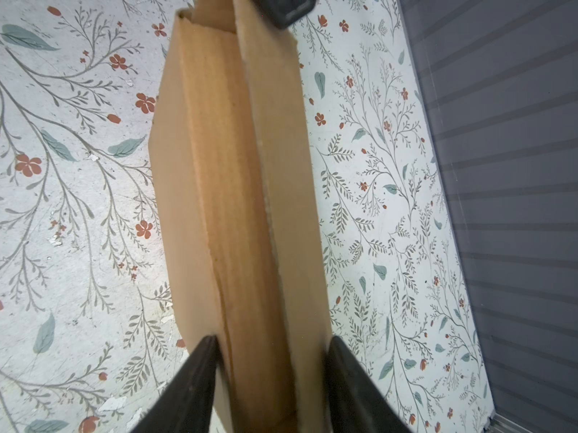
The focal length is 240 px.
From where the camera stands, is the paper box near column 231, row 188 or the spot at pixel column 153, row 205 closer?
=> The paper box near column 231, row 188 sits closer.
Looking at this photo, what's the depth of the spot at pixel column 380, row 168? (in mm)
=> Roughly 375 millimeters from the viewpoint.
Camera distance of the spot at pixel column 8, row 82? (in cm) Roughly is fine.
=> Somewhere near 16 centimeters.
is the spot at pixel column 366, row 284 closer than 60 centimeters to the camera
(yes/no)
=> yes
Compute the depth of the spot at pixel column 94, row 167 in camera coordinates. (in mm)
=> I'd say 185 millimeters.
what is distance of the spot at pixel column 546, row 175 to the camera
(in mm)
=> It's about 390 millimeters away.
